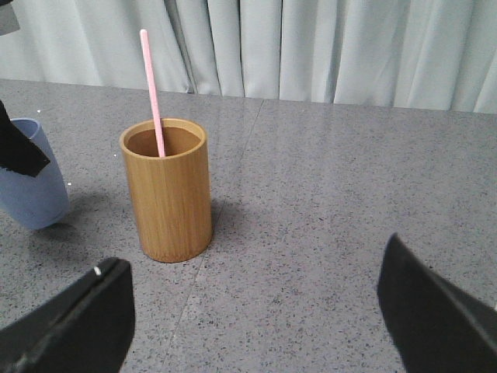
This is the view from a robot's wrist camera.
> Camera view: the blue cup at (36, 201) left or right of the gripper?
left
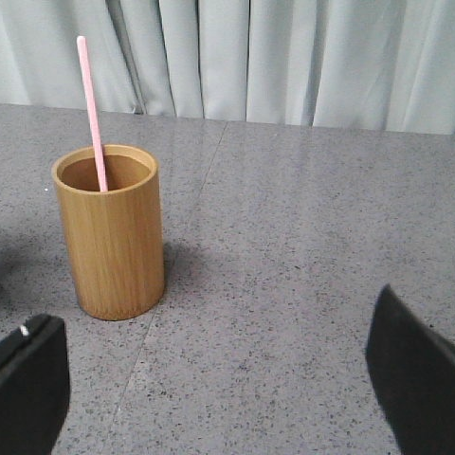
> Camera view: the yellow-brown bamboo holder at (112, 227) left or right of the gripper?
left
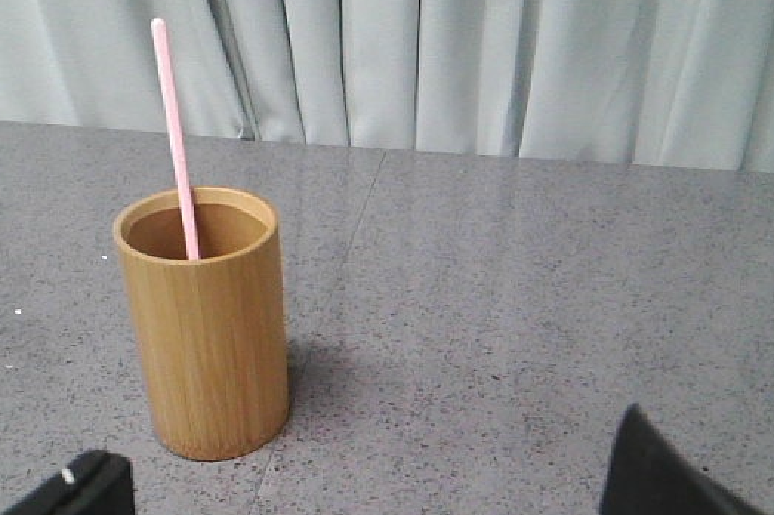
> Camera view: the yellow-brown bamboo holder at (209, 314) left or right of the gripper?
left
